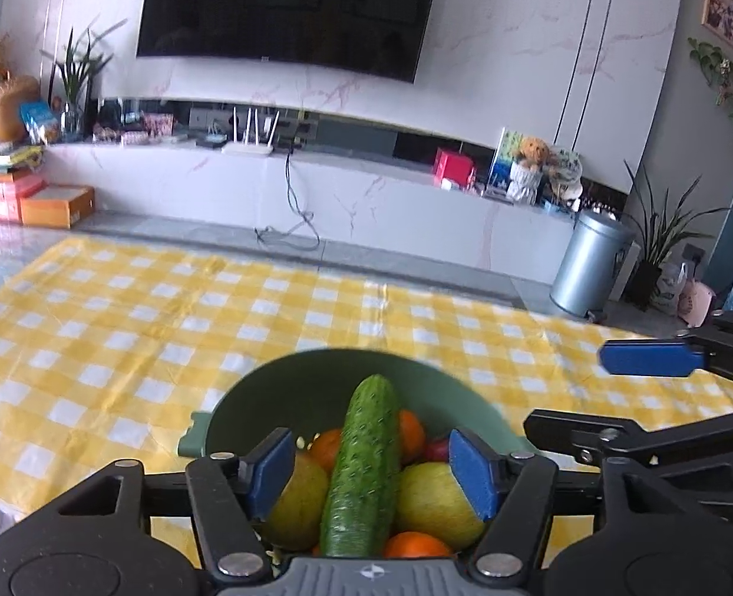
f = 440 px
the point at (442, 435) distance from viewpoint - 316 millimetres
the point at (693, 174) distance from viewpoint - 1790 millimetres
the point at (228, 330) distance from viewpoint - 444 millimetres
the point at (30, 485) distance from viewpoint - 227 millimetres
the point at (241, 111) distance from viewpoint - 1725 millimetres
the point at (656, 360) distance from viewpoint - 166 millimetres
